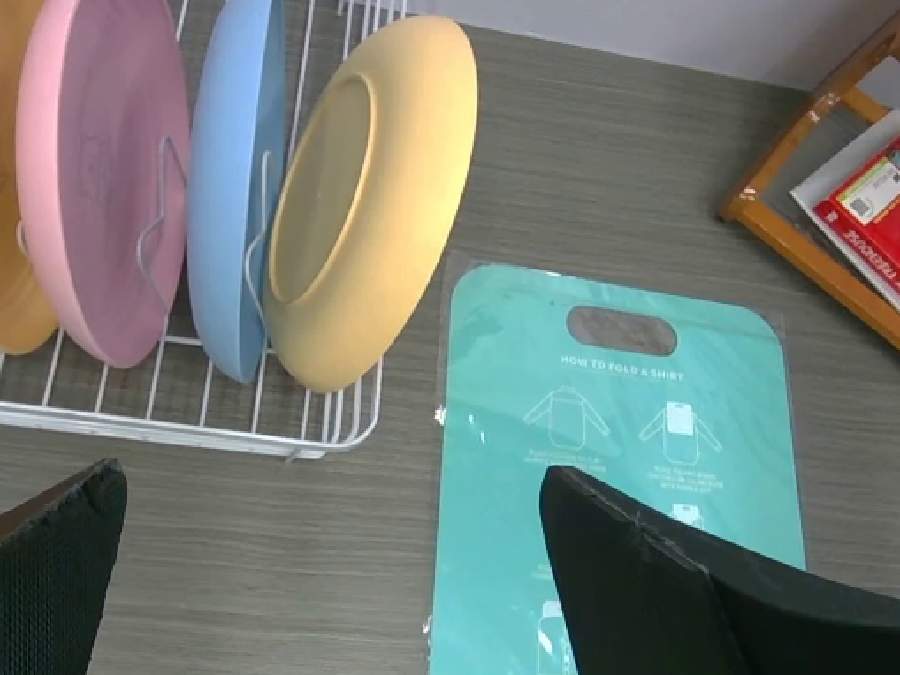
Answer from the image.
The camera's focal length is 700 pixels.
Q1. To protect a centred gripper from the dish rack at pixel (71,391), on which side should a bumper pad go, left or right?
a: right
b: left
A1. b

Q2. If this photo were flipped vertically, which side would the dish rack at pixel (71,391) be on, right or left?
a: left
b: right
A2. a

